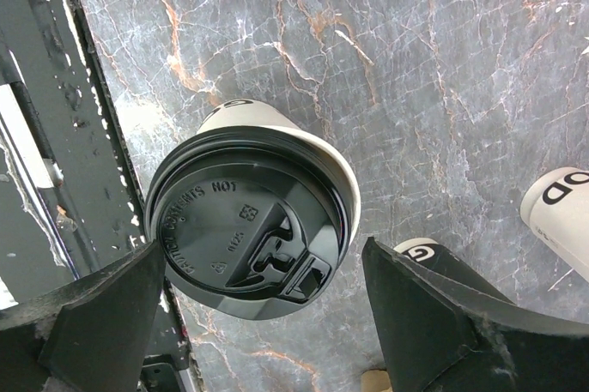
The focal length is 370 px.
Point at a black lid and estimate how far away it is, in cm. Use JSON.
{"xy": [248, 223], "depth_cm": 14.6}
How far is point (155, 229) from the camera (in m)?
0.15
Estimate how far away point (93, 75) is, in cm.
22.9
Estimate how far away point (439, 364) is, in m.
0.09
